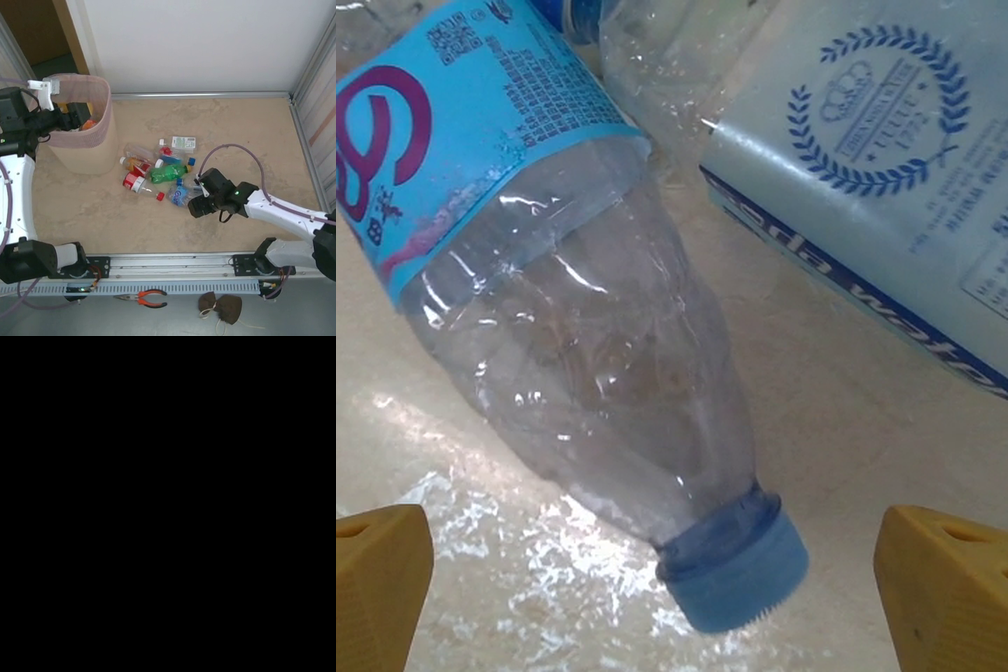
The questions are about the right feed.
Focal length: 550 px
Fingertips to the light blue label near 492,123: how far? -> 0.079 meters
